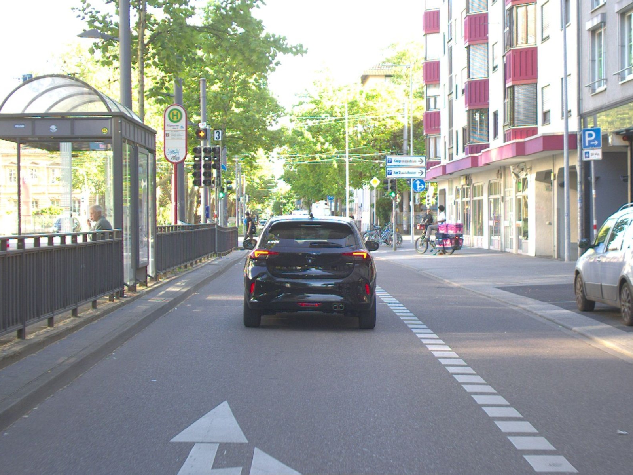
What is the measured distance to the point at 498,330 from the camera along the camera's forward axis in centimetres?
1707

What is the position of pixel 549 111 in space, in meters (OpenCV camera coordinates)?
(7.97, -4.27, 46.35)

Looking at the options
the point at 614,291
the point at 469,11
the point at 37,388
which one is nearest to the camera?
the point at 37,388

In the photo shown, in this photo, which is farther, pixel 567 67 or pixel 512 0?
pixel 512 0

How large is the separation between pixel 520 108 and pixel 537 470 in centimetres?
4592

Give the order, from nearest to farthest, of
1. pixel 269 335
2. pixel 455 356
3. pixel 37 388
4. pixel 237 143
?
pixel 37 388
pixel 455 356
pixel 269 335
pixel 237 143

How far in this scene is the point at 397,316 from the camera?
1901 centimetres

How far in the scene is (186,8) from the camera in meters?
28.1

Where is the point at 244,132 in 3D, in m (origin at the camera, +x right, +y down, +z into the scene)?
(-2.85, -4.12, 53.67)

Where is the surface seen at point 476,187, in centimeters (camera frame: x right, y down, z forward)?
(779, -241, 6608)

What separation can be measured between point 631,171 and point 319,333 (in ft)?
82.7

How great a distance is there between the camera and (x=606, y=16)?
37.5 metres

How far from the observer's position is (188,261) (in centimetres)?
2705

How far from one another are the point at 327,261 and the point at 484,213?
4682cm

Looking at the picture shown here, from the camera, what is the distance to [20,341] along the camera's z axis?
485 inches

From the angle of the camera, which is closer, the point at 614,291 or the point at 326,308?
the point at 326,308

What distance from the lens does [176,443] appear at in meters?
8.76

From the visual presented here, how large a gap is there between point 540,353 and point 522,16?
34725 millimetres

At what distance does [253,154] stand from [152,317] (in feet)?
125

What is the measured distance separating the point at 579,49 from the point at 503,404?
105 ft

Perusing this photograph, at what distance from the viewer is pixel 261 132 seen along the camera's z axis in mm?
53603

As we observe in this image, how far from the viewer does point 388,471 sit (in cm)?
802

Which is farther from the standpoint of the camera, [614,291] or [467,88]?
[467,88]
